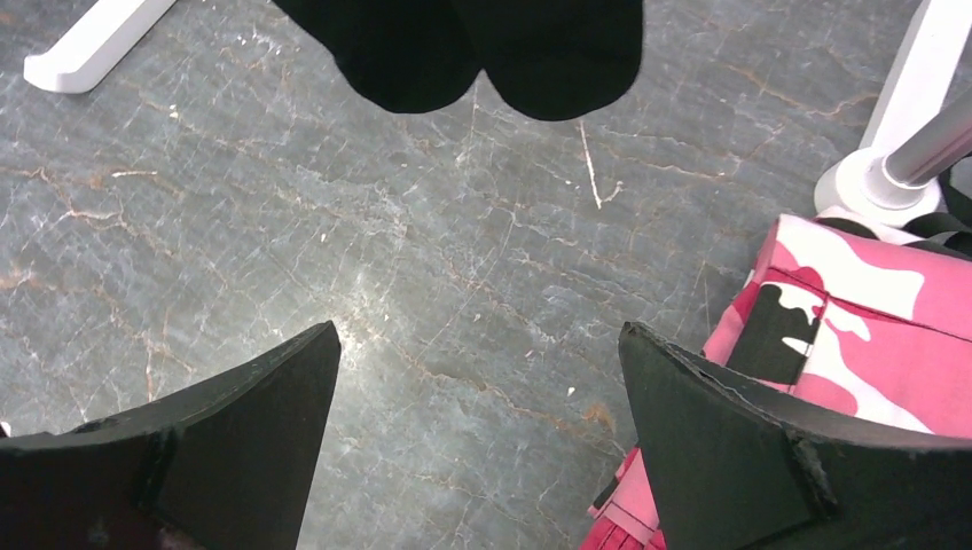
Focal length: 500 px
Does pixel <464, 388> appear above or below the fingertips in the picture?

Below

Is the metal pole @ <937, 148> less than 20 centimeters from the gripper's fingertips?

No

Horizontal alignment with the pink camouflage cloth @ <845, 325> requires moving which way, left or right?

Right

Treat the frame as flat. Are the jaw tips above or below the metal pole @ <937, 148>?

Below

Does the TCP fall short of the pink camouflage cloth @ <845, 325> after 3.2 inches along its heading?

No

